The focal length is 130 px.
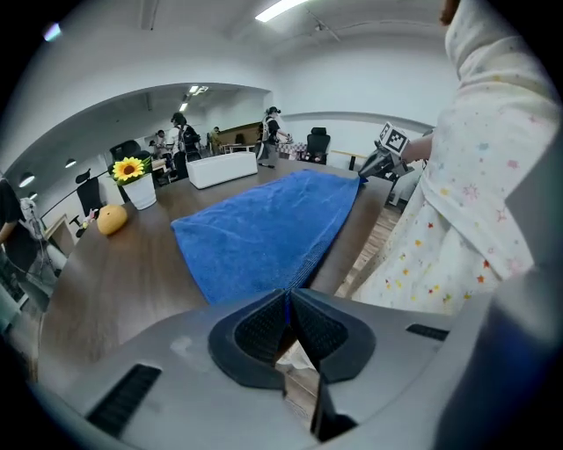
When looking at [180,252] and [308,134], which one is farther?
[308,134]

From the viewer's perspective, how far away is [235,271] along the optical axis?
155 millimetres

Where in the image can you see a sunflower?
(131, 181)

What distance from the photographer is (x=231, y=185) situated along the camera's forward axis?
1.428ft

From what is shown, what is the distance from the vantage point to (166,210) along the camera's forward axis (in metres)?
0.301

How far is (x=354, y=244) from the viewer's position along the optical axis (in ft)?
0.637

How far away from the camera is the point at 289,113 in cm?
257.3

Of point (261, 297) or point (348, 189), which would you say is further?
point (348, 189)

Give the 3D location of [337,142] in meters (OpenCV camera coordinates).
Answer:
(1.077, -1.679, 2.348)

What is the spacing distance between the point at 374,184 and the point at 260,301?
0.554 metres

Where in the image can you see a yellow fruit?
[112,221]

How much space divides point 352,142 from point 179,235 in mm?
2931

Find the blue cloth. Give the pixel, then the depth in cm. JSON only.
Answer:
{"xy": [264, 228], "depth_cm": 22.4}

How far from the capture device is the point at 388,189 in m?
0.408

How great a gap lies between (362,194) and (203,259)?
0.418 meters

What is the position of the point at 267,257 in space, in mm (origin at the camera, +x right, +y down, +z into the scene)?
(-22, 43, 175)

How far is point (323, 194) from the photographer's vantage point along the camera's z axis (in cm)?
33.9

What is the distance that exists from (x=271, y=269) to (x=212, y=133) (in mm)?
5811

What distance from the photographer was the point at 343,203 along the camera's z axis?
30.2cm

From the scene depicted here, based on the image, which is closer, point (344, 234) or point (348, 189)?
point (344, 234)
